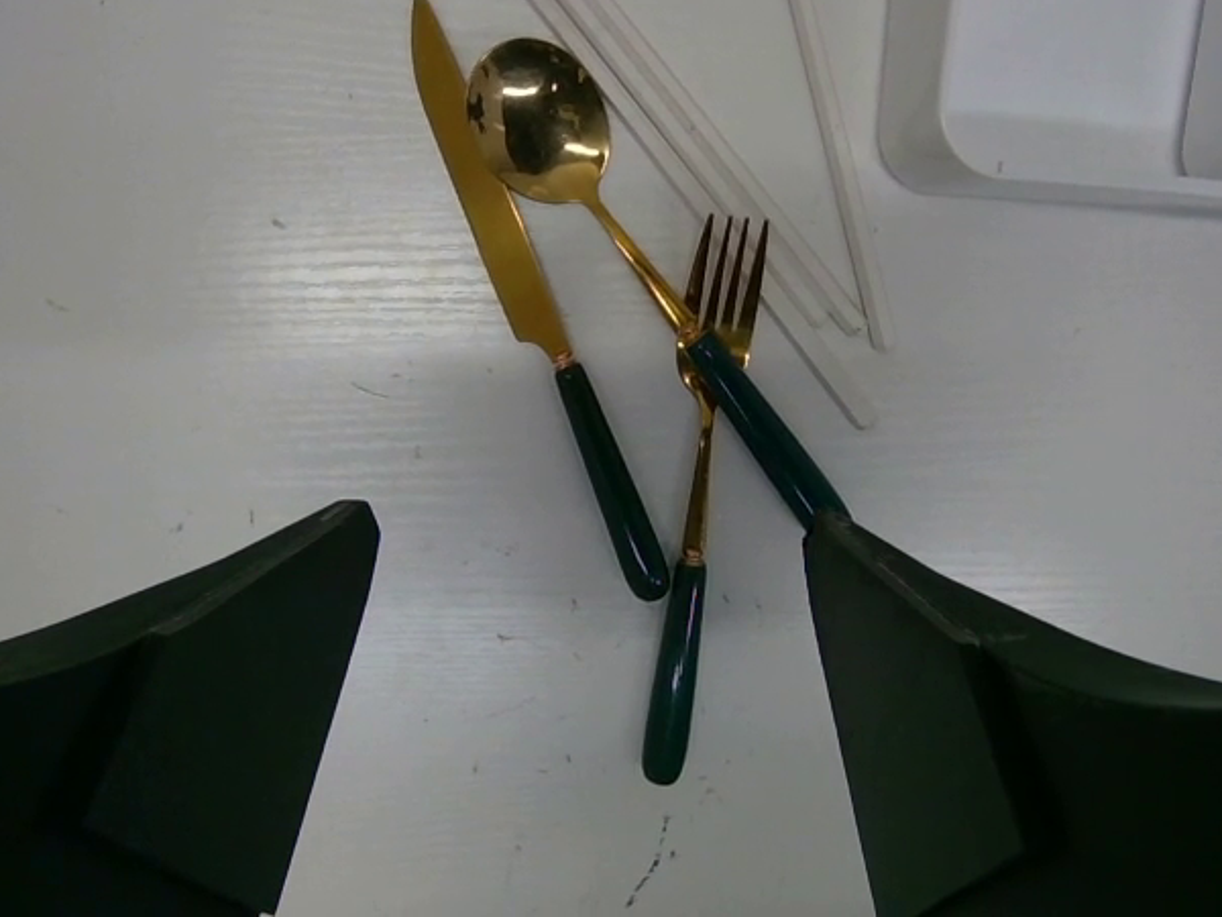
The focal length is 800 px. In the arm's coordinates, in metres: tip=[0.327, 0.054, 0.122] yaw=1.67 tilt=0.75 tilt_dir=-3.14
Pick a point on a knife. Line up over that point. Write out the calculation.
Knife: pixel (491, 214)
Spot straight below the gripper: (571, 443)
Error right in the picture ≈ -0.024 m
Error up in the picture ≈ 0.071 m
Picture right, in the arm's axes = (cos(yaw), sin(yaw)) = (cos(1.67), sin(1.67)) = (-0.099, 0.995)
Picture up, in the arm's axes = (-sin(yaw), cos(yaw)) = (-0.995, -0.099)
Move = error right · picture right + error up · picture up = -0.024 · (-0.099, 0.995) + 0.071 · (-0.995, -0.099) = (-0.068, -0.031) m
New position = tip + move = (0.327, 0.054) + (-0.068, -0.031) = (0.259, 0.023) m
Length of the move = √((-0.068)² + (-0.031)²) = 0.075 m
Lined up before the move (within 0.02 m)? 0.075 ≥ 0.02, so no
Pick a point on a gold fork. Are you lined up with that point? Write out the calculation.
Gold fork: pixel (683, 626)
Spot straight below the gripper: (571, 443)
Error right in the picture ≈ 0.037 m
Error up in the picture ≈ -0.062 m
Picture right, in the arm's axes = (cos(yaw), sin(yaw)) = (cos(1.67), sin(1.67)) = (-0.099, 0.995)
Picture up, in the arm's axes = (-sin(yaw), cos(yaw)) = (-0.995, -0.099)
Move = error right · picture right + error up · picture up = 0.037 · (-0.099, 0.995) + (-0.062) · (-0.995, -0.099) = (0.058, 0.043) m
New position = tip + move = (0.327, 0.054) + (0.058, 0.043) = (0.385, 0.097) m
Length of the move = √(0.058² + 0.043²) = 0.072 m
Lined up (within 0.02 m)? 0.072 ≥ 0.02, so no
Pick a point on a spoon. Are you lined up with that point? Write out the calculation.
Spoon: pixel (538, 113)
Spot straight below the gripper: (571, 443)
Error right in the picture ≈ -0.009 m
Error up in the picture ≈ 0.097 m
Picture right, in the arm's axes = (cos(yaw), sin(yaw)) = (cos(1.67), sin(1.67)) = (-0.099, 0.995)
Picture up, in the arm's axes = (-sin(yaw), cos(yaw)) = (-0.995, -0.099)
Move = error right · picture right + error up · picture up = -0.009 · (-0.099, 0.995) + 0.097 · (-0.995, -0.099) = (-0.096, -0.019) m
New position = tip + move = (0.327, 0.054) + (-0.096, -0.019) = (0.231, 0.035) m
Length of the move = √((-0.096)² + (-0.019)²) = 0.098 m
Lined up (within 0.02 m)? 0.098 ≥ 0.02, so no
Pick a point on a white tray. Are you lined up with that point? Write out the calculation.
White tray: pixel (1035, 51)
Spot straight below the gripper: (571, 443)
Error right in the picture ≈ 0.145 m
Error up in the picture ≈ 0.123 m
Picture right, in the arm's axes = (cos(yaw), sin(yaw)) = (cos(1.67), sin(1.67)) = (-0.099, 0.995)
Picture up, in the arm's axes = (-sin(yaw), cos(yaw)) = (-0.995, -0.099)
Move = error right · picture right + error up · picture up = 0.145 · (-0.099, 0.995) + 0.123 · (-0.995, -0.099) = (-0.137, 0.132) m
New position = tip + move = (0.327, 0.054) + (-0.137, 0.132) = (0.190, 0.186) m
Length of the move = √((-0.137)² + 0.132²) = 0.190 m
Lined up (within 0.02 m)? 0.190 ≥ 0.02, so no
